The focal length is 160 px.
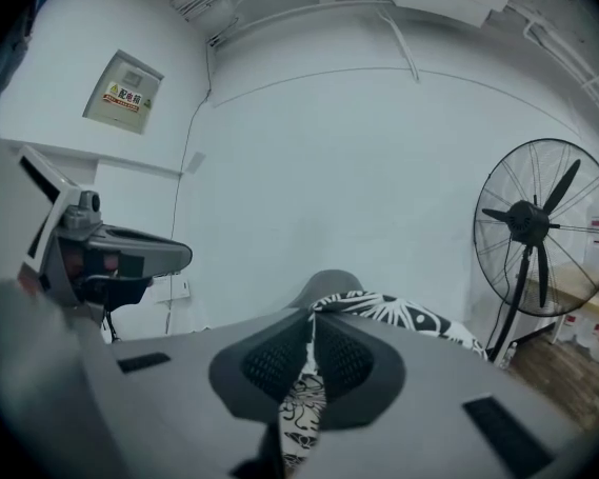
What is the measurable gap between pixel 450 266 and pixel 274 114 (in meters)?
1.564

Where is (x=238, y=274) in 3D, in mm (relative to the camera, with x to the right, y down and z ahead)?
(-455, 261, 1144)

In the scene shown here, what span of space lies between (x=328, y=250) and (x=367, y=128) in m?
0.794

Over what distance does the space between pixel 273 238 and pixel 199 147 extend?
1.039 m

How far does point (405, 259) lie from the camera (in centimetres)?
79.7

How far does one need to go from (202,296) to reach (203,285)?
0.111 meters

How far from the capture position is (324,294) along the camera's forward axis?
2.773 ft

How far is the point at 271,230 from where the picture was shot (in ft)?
3.399

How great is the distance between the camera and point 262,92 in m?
0.991

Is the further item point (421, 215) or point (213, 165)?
point (213, 165)

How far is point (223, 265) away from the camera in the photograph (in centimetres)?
118.2

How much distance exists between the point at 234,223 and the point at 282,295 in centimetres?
61.5

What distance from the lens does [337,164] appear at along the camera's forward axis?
87.8 centimetres

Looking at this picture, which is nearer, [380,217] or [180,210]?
[380,217]

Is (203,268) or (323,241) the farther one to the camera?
(203,268)

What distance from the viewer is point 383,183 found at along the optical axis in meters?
0.806

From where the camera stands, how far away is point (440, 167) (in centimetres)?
68.8

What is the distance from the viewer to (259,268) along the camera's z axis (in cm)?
108.3

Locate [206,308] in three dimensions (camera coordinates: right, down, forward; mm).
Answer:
(-842, 635, 1292)

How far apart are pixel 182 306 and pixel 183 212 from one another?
32.51 inches

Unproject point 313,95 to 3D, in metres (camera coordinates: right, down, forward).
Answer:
(0.084, -1.023, 0.878)
